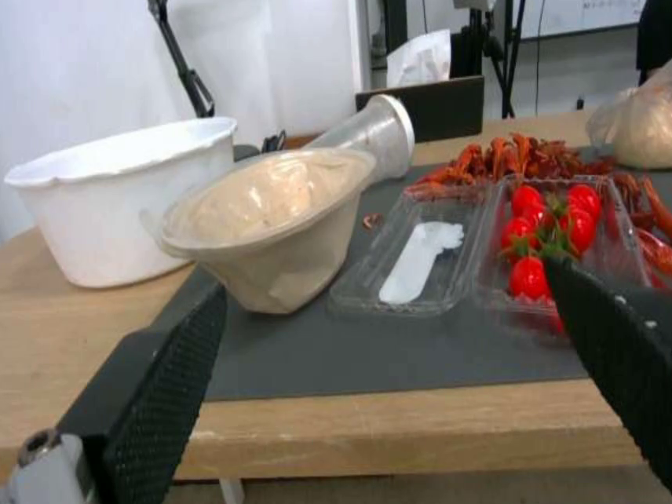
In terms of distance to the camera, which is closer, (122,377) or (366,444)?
(122,377)

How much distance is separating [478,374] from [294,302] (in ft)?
0.451

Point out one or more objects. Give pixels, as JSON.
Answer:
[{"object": "beige bowl", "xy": [273, 220]}]

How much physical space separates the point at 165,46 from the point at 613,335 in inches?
35.23

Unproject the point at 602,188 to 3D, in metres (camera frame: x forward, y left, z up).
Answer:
(0.340, -0.246, 0.044)

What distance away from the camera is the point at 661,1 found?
146.1 cm

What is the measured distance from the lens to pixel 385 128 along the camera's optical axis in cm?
48.0

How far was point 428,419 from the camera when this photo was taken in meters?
0.197

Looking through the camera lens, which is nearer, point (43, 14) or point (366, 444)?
point (366, 444)

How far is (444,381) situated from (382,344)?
49mm

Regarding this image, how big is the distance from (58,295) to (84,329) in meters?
0.093

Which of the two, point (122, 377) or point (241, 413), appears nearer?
point (122, 377)

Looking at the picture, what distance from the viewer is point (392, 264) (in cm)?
32.6

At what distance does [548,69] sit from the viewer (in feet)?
8.018

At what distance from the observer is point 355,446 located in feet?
0.655

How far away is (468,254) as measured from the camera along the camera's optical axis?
0.306m

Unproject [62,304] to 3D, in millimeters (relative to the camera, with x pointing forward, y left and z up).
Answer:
(386, 270, -39)

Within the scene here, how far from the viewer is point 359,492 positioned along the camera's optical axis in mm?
1068
